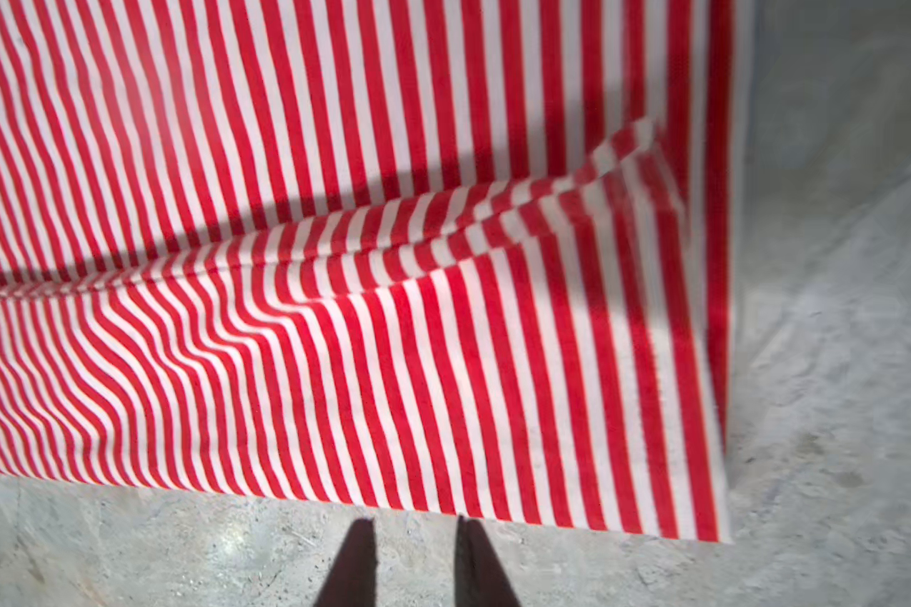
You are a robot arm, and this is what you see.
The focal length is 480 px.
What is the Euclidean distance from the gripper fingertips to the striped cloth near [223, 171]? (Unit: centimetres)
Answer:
11.7 centimetres
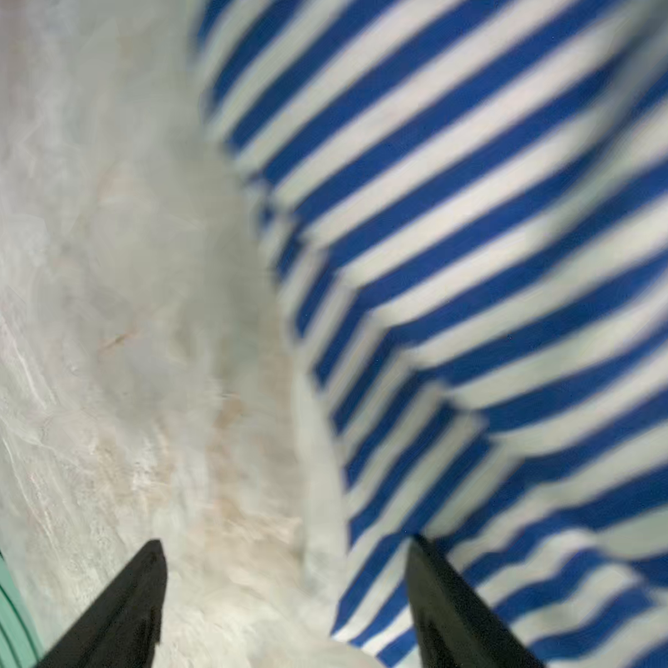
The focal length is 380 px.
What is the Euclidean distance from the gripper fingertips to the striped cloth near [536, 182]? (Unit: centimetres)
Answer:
9.5 centimetres
